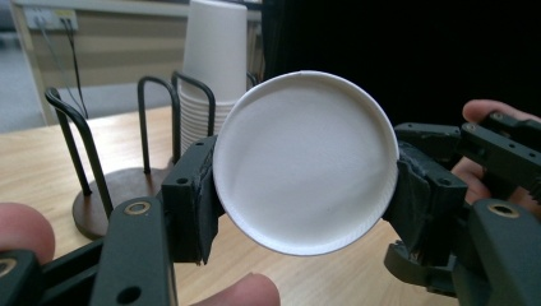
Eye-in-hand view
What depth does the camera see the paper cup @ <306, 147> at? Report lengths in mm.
About 91 millimeters.
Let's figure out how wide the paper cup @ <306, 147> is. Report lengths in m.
0.058 meters or so.
